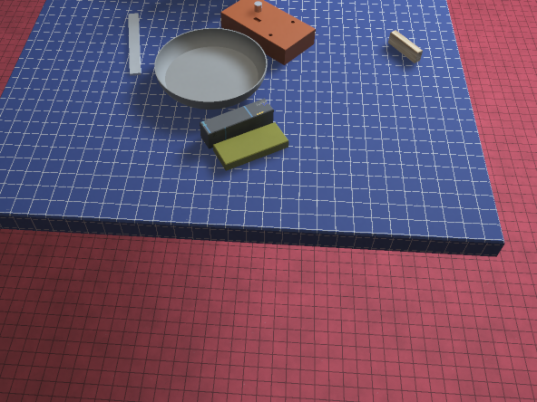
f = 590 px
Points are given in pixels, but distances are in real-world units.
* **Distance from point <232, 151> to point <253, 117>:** 50 millimeters
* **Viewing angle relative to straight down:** 37 deg
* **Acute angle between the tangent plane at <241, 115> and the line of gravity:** 89 deg
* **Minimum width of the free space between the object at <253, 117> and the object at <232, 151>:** 5 millimeters
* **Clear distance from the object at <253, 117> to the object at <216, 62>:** 13 millimeters
